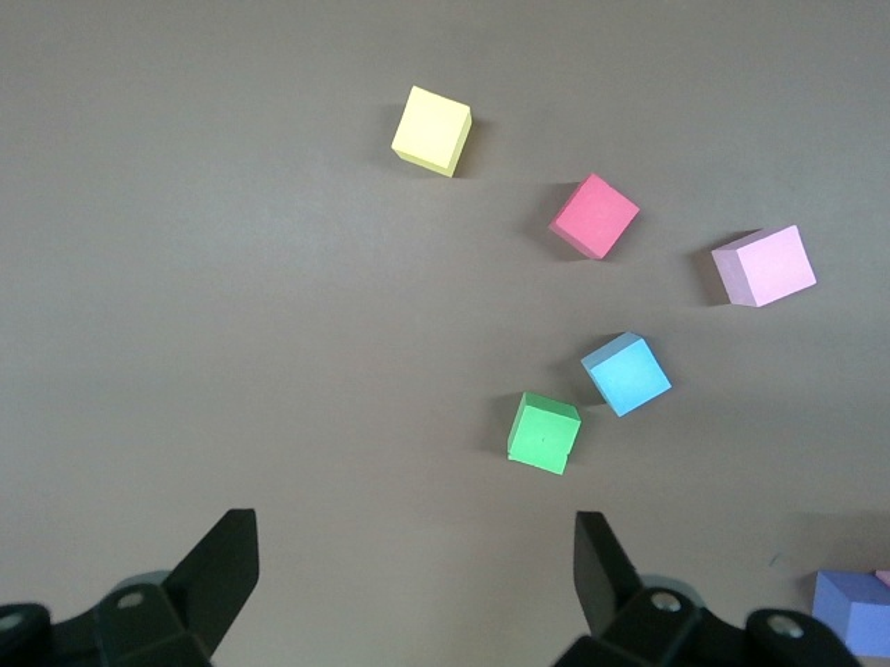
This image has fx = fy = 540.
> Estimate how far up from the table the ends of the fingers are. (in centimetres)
45.5
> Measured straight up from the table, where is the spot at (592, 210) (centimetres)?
6.0
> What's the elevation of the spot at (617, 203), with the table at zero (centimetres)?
5.9
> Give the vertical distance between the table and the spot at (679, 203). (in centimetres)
0.0
